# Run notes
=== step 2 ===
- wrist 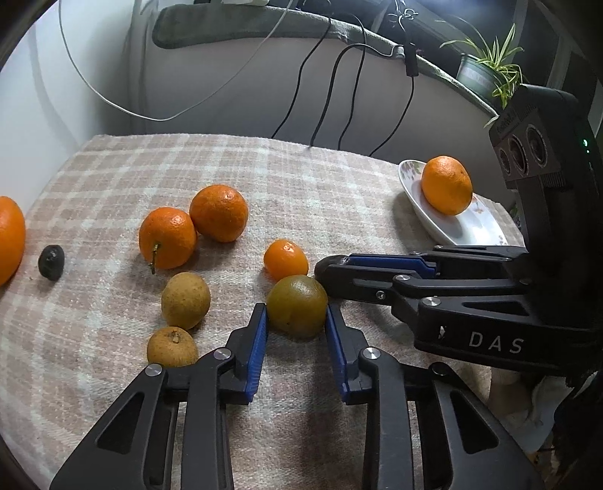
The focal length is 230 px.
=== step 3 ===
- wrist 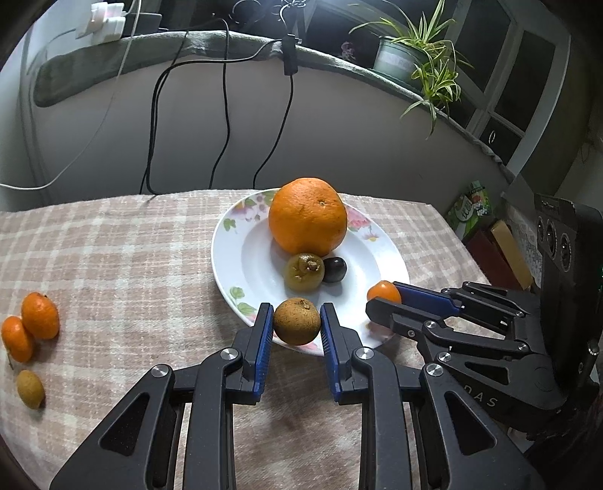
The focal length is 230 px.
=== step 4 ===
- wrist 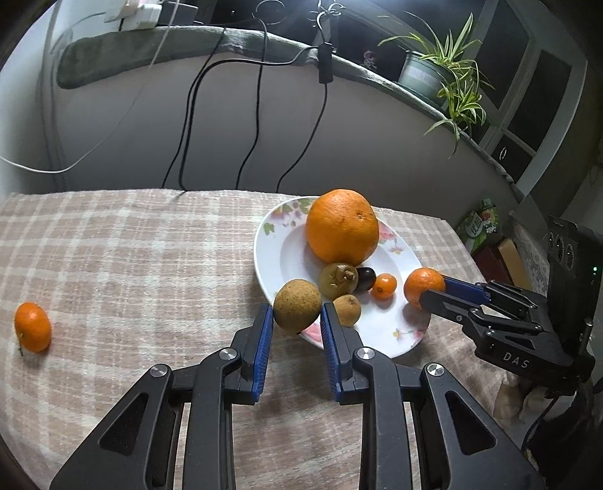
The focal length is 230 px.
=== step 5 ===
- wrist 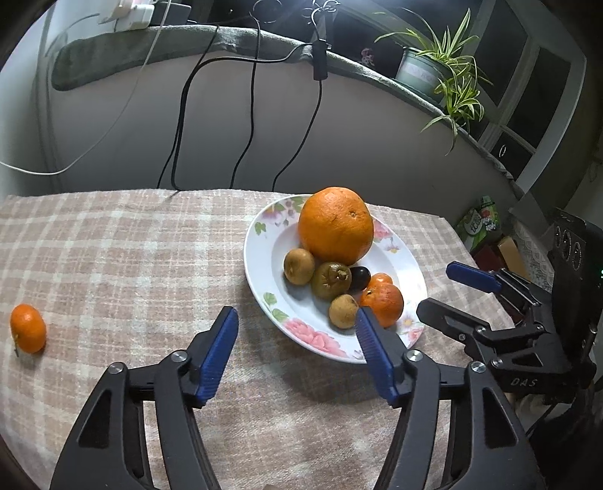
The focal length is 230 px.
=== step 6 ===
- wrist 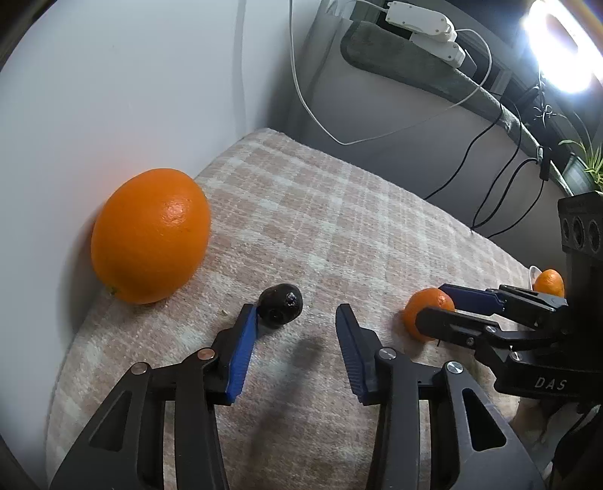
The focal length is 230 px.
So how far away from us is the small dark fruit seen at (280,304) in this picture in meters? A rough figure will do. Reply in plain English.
Roughly 0.12 m.
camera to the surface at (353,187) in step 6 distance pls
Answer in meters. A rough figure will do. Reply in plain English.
I'd say 0.23 m.
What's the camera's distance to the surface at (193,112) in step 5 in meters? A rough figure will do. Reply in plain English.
Depth: 0.28 m.
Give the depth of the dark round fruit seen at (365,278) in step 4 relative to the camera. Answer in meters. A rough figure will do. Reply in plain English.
That's 0.20 m.
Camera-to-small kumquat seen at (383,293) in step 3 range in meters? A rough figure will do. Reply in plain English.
Estimated at 0.15 m.
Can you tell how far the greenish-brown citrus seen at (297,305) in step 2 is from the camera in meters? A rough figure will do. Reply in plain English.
About 0.11 m.
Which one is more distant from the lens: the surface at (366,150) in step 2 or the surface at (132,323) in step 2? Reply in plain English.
I'd go with the surface at (366,150) in step 2.
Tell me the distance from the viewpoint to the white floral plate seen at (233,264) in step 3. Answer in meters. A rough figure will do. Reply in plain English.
The depth is 0.17 m.
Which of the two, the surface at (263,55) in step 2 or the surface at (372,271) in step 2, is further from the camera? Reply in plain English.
It would be the surface at (263,55) in step 2.
